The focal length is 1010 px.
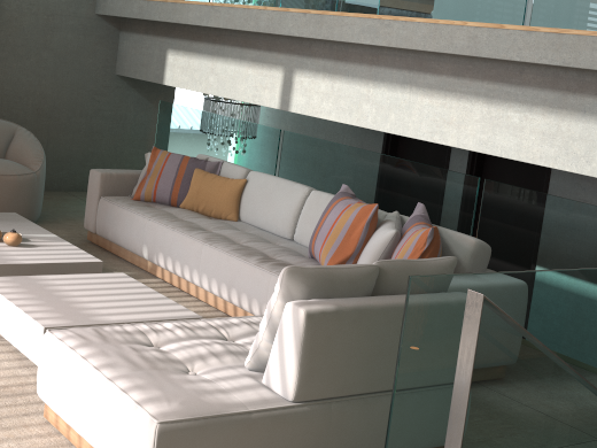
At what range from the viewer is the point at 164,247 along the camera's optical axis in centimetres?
686

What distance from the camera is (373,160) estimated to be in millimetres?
7765

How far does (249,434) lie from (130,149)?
268 inches

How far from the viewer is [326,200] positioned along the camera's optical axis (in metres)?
6.77

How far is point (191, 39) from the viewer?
8.85 meters

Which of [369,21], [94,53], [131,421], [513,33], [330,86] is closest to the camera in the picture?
[131,421]

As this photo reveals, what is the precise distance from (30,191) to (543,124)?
163 inches

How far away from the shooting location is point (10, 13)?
9.15m

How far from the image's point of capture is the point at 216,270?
20.9 ft

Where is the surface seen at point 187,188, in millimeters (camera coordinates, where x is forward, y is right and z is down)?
(7548, -828, -261)

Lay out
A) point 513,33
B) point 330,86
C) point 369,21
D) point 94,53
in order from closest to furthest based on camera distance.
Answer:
1. point 513,33
2. point 369,21
3. point 330,86
4. point 94,53

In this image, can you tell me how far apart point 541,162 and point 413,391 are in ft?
8.55

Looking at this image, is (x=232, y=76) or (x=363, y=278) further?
(x=232, y=76)

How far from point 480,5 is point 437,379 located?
3084 mm

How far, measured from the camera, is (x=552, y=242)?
650 cm

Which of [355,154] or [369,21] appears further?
[355,154]

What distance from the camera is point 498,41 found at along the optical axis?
5.77 m

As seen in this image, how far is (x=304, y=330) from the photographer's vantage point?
388 centimetres

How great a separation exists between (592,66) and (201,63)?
4.19m

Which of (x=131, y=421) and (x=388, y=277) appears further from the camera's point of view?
(x=388, y=277)

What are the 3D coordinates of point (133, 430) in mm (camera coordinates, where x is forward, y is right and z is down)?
(3652, -589, 731)

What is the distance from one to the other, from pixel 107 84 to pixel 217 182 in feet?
9.78

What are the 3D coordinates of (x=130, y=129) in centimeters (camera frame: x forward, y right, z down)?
(1020, -171, -96)
